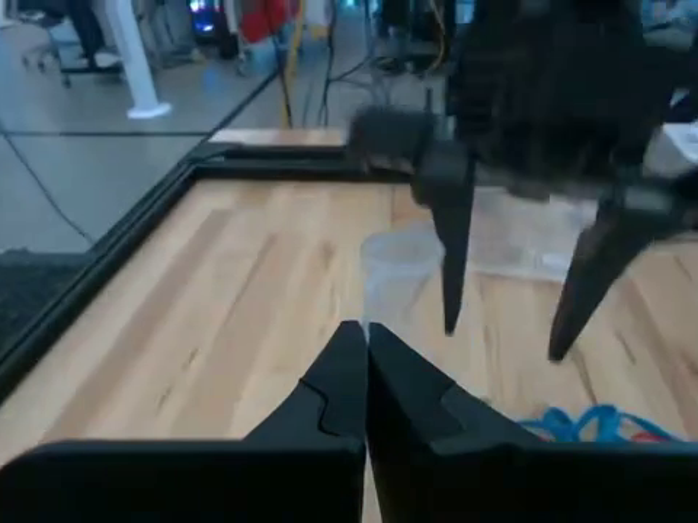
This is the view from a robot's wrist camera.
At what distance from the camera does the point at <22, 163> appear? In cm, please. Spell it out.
two hundred seventy-five centimetres
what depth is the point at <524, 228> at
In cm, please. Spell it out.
fifty centimetres
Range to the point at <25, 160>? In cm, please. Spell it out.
two hundred seventy-nine centimetres
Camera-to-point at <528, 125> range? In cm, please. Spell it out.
twenty centimetres
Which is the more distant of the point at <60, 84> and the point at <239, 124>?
the point at <60, 84>
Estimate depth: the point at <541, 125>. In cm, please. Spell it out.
twenty centimetres
